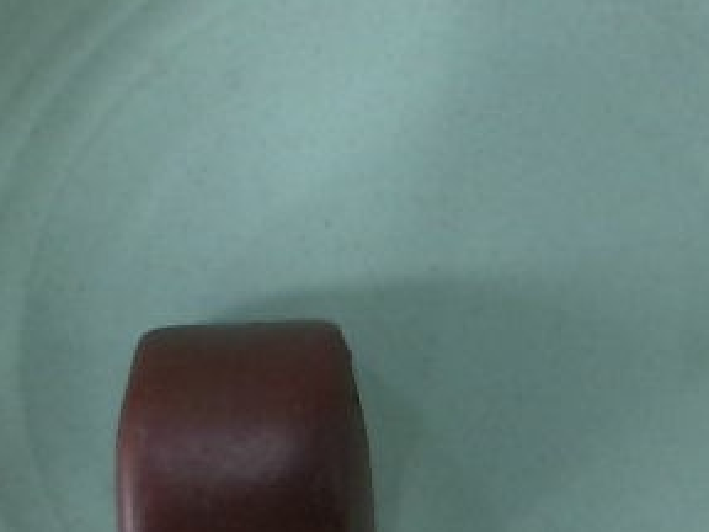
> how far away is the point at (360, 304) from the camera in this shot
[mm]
I'd estimate 192 mm.
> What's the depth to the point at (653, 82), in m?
Its depth is about 0.188 m.
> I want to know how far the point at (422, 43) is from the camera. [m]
0.183 m.
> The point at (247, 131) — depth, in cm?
It's about 18.4 cm away.
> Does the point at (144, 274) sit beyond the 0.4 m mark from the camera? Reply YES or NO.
NO.
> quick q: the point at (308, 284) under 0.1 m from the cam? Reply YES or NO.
NO.
